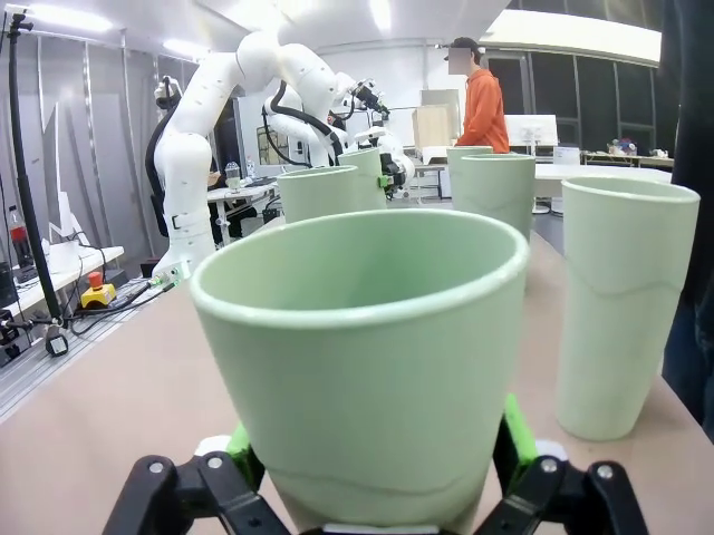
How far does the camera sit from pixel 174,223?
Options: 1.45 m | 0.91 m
0.91 m

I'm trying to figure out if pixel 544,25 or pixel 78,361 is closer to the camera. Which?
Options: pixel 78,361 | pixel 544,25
pixel 78,361

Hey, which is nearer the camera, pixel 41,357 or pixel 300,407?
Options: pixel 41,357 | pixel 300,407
pixel 300,407

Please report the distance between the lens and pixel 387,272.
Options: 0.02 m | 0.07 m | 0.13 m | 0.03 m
0.13 m

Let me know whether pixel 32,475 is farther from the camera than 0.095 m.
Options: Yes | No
Yes

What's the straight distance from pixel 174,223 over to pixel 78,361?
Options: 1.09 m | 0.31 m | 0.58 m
0.58 m

